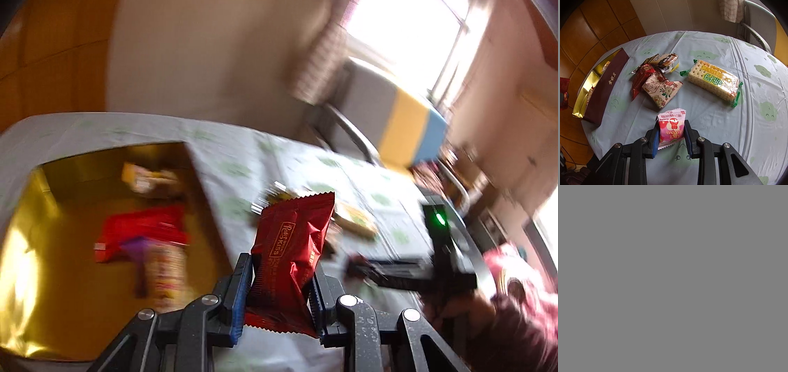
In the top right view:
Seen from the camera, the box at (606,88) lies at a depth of 7.2 inches.
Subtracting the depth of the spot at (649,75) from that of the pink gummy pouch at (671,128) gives -2.0 inches.
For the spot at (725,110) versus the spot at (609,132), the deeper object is the spot at (609,132).
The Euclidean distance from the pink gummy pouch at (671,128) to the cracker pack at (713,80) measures 3.7 inches.
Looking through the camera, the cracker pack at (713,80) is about 4.9 inches away.
